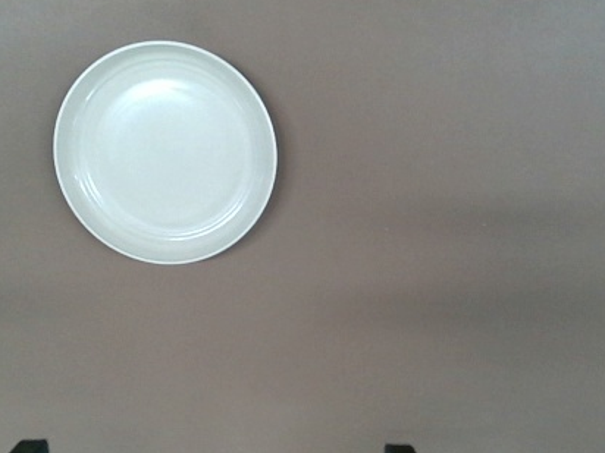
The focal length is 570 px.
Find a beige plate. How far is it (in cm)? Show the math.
Location: (166, 151)
Edge pixels: (53, 153), (278, 153)
Apparent span = 278 − 53 = 225 px
Actual span ≈ 20.0 cm
Depth = focal length × actual span ÷ apparent span = 570 × 20.0 ÷ 225 = 50.7 cm
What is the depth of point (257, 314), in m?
0.58
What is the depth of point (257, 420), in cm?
61.5
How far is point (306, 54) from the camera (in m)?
0.50
